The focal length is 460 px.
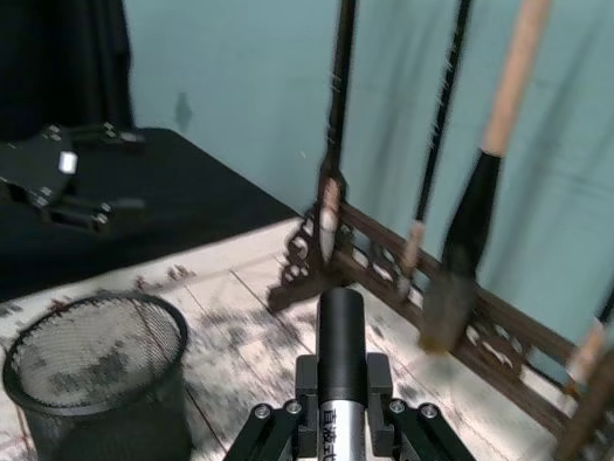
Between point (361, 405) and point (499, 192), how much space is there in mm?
278

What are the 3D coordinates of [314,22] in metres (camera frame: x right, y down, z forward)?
(0.007, -0.217, 0.475)

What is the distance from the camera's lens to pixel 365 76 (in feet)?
1.44

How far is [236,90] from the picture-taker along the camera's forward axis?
63.4cm

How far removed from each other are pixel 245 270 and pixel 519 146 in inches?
10.31

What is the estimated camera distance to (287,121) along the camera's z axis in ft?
1.82

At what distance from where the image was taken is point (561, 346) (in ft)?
0.79

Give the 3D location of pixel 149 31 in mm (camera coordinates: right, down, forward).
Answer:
(-283, -359, 825)

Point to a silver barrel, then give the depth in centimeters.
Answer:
[340, 417], 15.1 centimeters

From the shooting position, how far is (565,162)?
0.33m

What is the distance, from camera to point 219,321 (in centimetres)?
38.1

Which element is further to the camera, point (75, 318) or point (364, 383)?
point (75, 318)

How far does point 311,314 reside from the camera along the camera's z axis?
389 mm

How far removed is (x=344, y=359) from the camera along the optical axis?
0.16 metres

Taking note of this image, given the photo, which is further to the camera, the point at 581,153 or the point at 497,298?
the point at 581,153

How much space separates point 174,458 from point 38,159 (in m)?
0.28

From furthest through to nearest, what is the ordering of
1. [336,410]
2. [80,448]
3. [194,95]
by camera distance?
[194,95] → [80,448] → [336,410]

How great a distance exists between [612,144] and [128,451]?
357 millimetres
